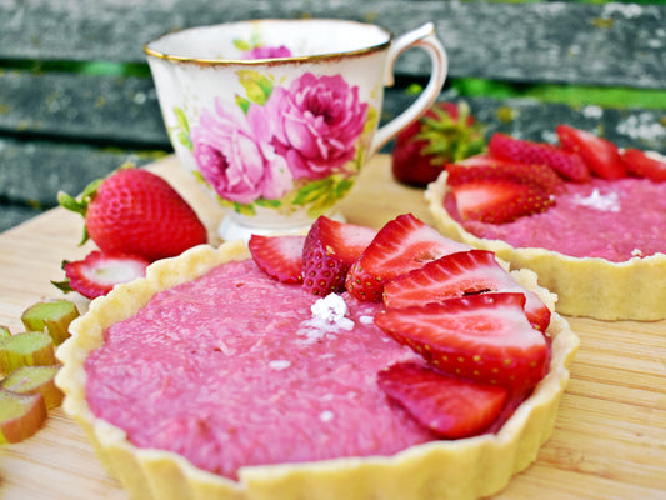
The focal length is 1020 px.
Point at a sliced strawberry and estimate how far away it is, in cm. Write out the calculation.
Position in the image: (474, 338)
Edges: (376, 315), (547, 355)
Size in pixels = √((547 − 376)² + (355 − 315)²) = 176 px
Real size ≈ 4.1 cm
Depth = focal length × real size ÷ size in pixels = 1020 × 4.1 ÷ 176 = 23.8 cm
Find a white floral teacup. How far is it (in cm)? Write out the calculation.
Position in the image: (281, 111)
Edges: (171, 136), (444, 74)
Size in pixels = √((444 − 171)² + (136 − 74)²) = 280 px
Real size ≈ 8.7 cm
Depth = focal length × real size ÷ size in pixels = 1020 × 8.7 ÷ 280 = 31.7 cm
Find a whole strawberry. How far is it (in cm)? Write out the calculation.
Position in the image: (136, 215)
Edges: (59, 194), (206, 235)
Size in pixels = √((206 − 59)² + (235 − 194)²) = 153 px
Real size ≈ 4.8 cm
Depth = focal length × real size ÷ size in pixels = 1020 × 4.8 ÷ 153 = 32.0 cm
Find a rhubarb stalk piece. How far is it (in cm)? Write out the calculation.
Position in the image: (50, 318)
Edges: (21, 318), (78, 316)
Size in pixels = √((78 − 21)² + (318 − 316)²) = 57 px
Real size ≈ 1.6 cm
Depth = focal length × real size ÷ size in pixels = 1020 × 1.6 ÷ 57 = 28.6 cm
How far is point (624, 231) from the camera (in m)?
0.31
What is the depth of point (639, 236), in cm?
31.0
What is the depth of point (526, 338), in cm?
23.9
